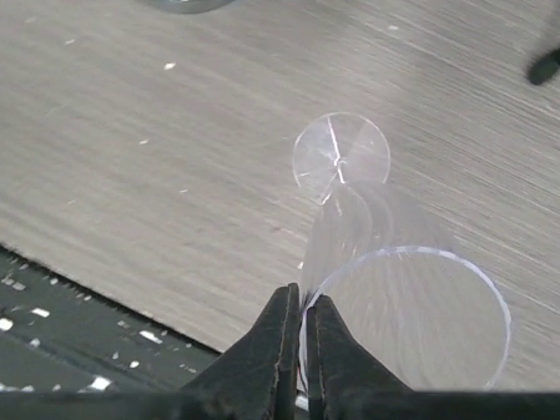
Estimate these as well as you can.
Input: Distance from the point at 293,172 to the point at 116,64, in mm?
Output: About 162 mm.
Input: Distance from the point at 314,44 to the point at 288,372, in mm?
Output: About 365 mm.
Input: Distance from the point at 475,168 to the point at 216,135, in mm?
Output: About 204 mm.
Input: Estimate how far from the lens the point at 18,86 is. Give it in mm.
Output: About 444 mm.
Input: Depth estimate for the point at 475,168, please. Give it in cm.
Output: About 41.3 cm.
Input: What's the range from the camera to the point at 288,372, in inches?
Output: About 3.5 in.
